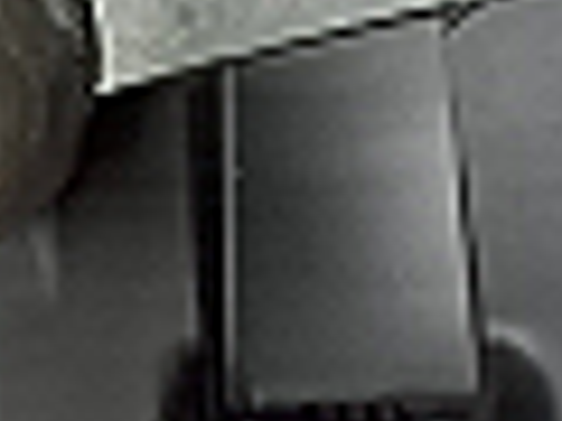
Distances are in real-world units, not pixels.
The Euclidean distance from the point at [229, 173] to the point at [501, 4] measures 9.1 inches.
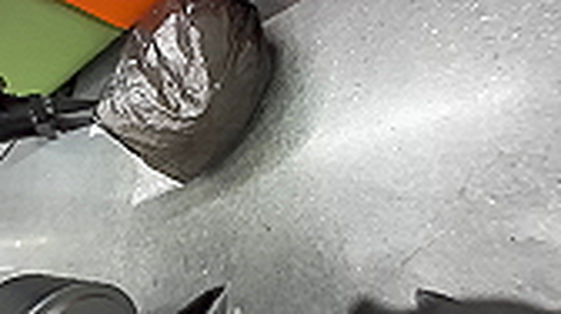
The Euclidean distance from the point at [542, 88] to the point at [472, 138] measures 3.7 inches.
